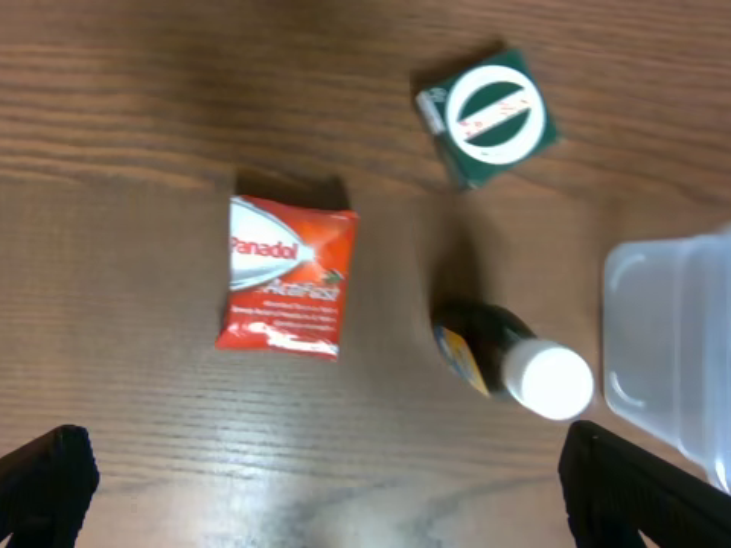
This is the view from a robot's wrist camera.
Width across the red packet seen at (290, 241), please. (in centimetres) Round it.

6

Width across the small green box seen at (483, 108), please. (in centimetres) Round it.

7

The small green box seen at (483, 108) to the white cap seen at (547, 375), how far in centimetres? Round it.

16

Which one is closer to the lens, the small green box seen at (483, 108) or the white cap seen at (547, 375), in this image?

white cap

